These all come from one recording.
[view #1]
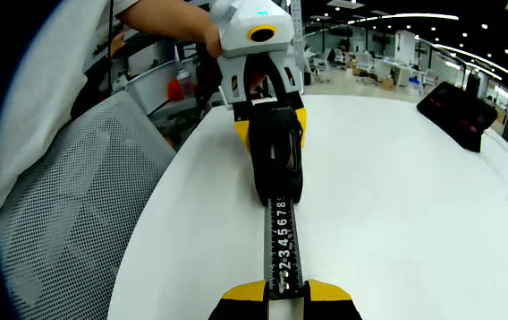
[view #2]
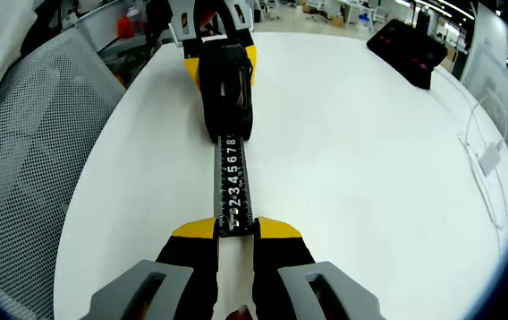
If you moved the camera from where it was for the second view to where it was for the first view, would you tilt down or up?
up
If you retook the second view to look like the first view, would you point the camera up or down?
up
